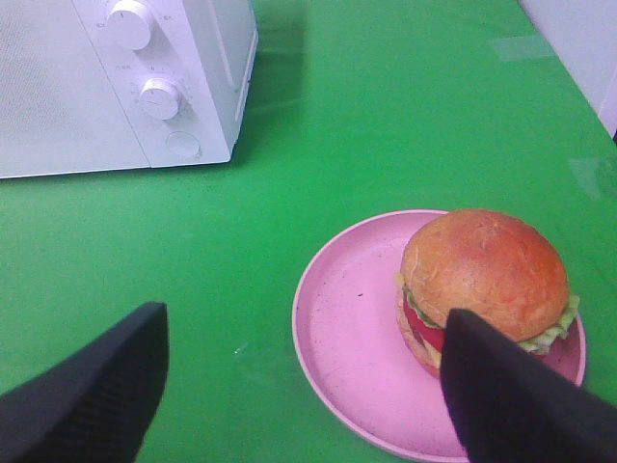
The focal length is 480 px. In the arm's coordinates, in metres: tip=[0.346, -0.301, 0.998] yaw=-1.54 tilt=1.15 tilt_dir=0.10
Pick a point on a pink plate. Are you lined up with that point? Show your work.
Pink plate: pixel (352, 329)
Where the gripper would land if lowered straight down: below the image
Offset right in the image ≈ 0.009 m
Offset up in the image ≈ 0.145 m
Image right, in the arm's axes = (cos(yaw), sin(yaw)) = (cos(-1.54), sin(-1.54)) = (0.031, -1.000)
Image up, in the arm's axes = (-sin(yaw), cos(yaw)) = (1.000, 0.031)
Move = offset right × image right + offset up × image up = 0.009 × (0.031, -1.000) + 0.145 × (1.000, 0.031) = (0.145, -0.005) m
Target = tip + move = (0.346, -0.301) + (0.145, -0.005) = (0.491, -0.306) m
Distance to move = √(0.145² + (-0.005)²) = 0.145 m
Lined up (within 0.02 m)? 0.145 ≥ 0.02, so no
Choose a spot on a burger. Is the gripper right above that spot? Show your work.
Burger: pixel (482, 269)
Where the gripper would land if lowered straight down: below the image
Offset right in the image ≈ 0.092 m
Offset up in the image ≈ 0.121 m
Image right, in the arm's axes = (cos(yaw), sin(yaw)) = (cos(-1.54), sin(-1.54)) = (0.031, -1.000)
Image up, in the arm's axes = (-sin(yaw), cos(yaw)) = (1.000, 0.031)
Move = offset right × image right + offset up × image up = 0.092 × (0.031, -1.000) + 0.121 × (1.000, 0.031) = (0.124, -0.088) m
Target = tip + move = (0.346, -0.301) + (0.124, -0.088) = (0.470, -0.389) m
Distance to move = √(0.124² + (-0.088)²) = 0.152 m
Lined up (within 0.02 m)? 0.152 ≥ 0.02, so no
